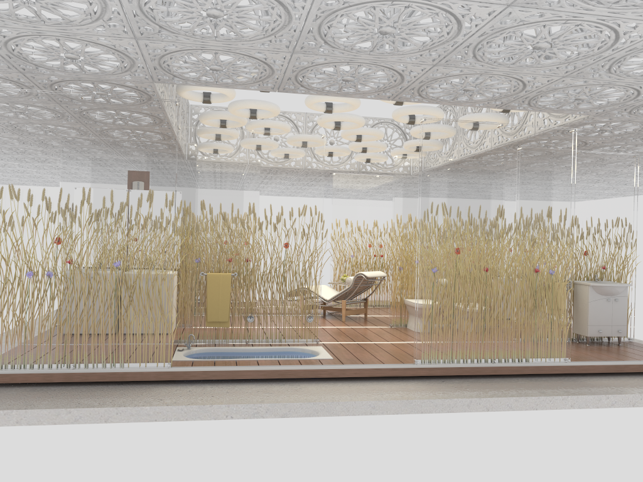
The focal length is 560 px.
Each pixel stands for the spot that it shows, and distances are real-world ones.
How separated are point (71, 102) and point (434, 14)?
3469 millimetres

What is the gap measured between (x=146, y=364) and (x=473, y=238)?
3.58 meters

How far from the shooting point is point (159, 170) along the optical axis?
17.6ft

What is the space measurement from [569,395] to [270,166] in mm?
4132

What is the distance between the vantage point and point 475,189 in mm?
5964

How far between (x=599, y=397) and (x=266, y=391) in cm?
327

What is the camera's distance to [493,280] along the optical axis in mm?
6009

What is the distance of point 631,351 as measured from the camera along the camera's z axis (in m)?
6.96

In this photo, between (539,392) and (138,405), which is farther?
(539,392)

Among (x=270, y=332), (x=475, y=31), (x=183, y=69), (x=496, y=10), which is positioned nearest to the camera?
(x=496, y=10)

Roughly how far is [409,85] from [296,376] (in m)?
3.08

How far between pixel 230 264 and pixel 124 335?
1.73 meters

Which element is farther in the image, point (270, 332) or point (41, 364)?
point (270, 332)

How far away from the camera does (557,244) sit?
614 cm

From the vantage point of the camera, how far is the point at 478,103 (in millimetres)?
5960

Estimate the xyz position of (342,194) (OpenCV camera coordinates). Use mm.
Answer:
(409, -909, 10821)

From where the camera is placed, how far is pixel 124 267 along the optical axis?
17.5 ft

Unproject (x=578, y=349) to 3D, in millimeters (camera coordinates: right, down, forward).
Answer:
(3221, 1368, 6993)

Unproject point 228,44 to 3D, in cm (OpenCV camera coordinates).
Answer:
(-73, -154, 436)

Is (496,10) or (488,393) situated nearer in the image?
(496,10)

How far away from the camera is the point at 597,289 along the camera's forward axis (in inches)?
286

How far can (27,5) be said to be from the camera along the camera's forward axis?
370 cm

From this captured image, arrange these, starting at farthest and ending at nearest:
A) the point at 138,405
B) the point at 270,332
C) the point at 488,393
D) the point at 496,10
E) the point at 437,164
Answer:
the point at 270,332, the point at 437,164, the point at 488,393, the point at 138,405, the point at 496,10
